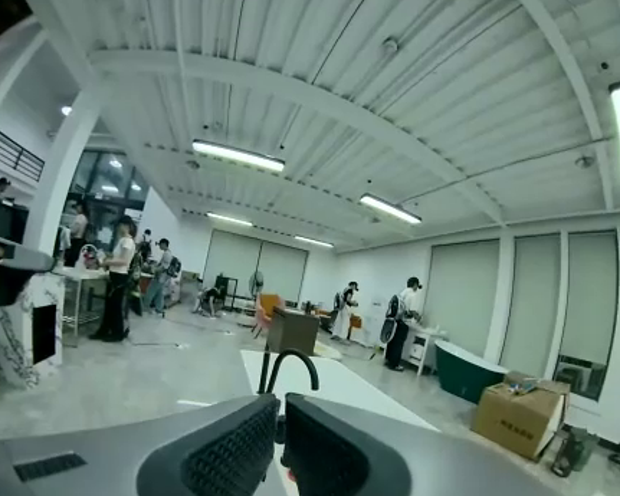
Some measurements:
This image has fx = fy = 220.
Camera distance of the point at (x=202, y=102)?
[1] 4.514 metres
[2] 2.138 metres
[2] 2.138 metres
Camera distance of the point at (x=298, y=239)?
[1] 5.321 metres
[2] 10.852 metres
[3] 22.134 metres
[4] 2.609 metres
[1] 5.321 metres
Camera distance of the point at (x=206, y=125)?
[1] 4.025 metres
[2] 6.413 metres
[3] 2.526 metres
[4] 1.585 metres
[3] 2.526 metres
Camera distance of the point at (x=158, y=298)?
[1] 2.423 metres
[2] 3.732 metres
[2] 3.732 metres
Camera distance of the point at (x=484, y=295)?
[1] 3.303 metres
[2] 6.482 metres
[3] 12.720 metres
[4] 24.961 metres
[1] 3.303 metres
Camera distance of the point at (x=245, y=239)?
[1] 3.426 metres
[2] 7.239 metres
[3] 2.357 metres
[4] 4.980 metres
[4] 4.980 metres
